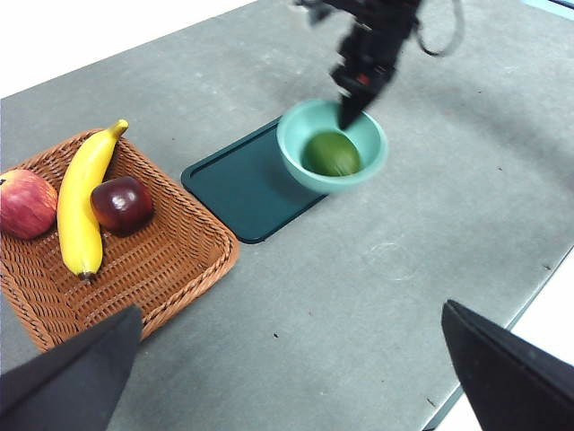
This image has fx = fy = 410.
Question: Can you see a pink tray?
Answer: No

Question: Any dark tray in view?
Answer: Yes

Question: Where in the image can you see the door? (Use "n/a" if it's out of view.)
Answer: n/a

